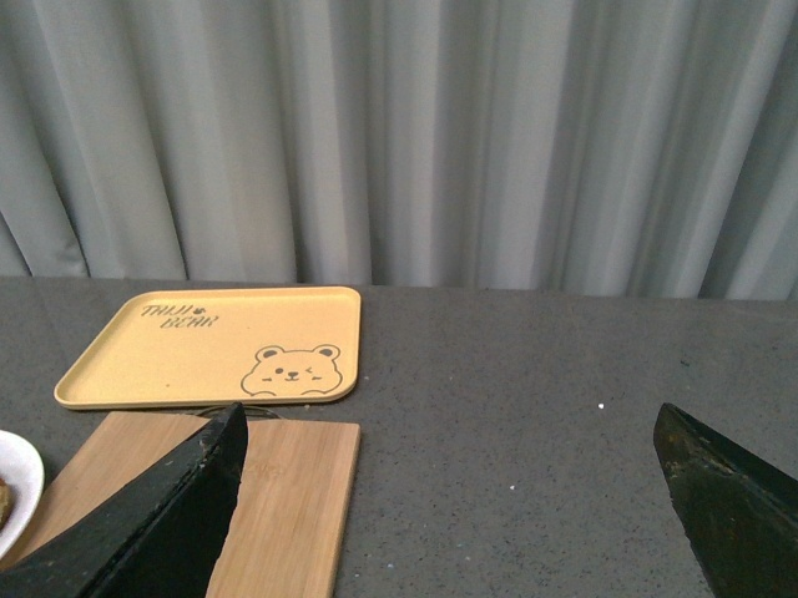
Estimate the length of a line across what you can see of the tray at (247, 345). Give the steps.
Physical size ≈ 31.8 cm
Edge pixels: (85, 351), (358, 343)
Size in pixels = √((358 - 85)² + (351 - 343)²) = 273 px
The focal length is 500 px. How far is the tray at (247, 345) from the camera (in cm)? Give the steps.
Distance from the camera = focal length × physical size / size in pixels = 500 × 31.8 / 273 = 58.2 cm
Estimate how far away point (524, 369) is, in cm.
55.4
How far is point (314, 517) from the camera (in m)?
0.365
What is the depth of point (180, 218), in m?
0.712
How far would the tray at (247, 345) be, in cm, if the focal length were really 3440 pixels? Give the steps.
Distance from the camera = focal length × physical size / size in pixels = 3440 × 31.8 / 273 = 400.7 cm
